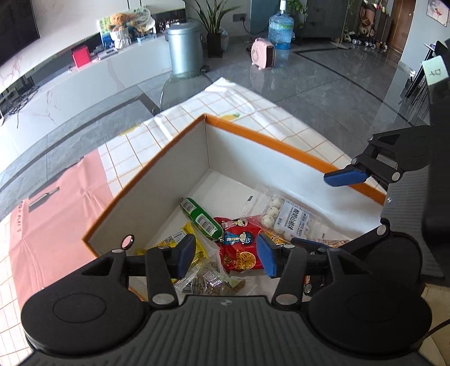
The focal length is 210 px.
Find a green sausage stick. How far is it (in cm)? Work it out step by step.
Position in the image: (201, 220)
Endpoints: (193, 226), (207, 212)
Size in pixels = sqrt((207 - 193)^2 + (226 - 212)^2) = 20 px
True size ≈ 2.7 cm
Distance from the camera = focal length * true size / size in pixels = 210 * 2.7 / 20 = 28.4 cm
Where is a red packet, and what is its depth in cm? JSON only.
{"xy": [241, 248], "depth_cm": 24.2}
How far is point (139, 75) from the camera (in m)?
1.333
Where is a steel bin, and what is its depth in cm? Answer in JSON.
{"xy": [184, 47], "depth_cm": 120.8}
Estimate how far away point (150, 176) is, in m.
0.220
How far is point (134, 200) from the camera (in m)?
0.211
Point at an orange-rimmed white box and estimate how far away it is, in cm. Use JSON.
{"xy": [253, 138], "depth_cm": 24.8}
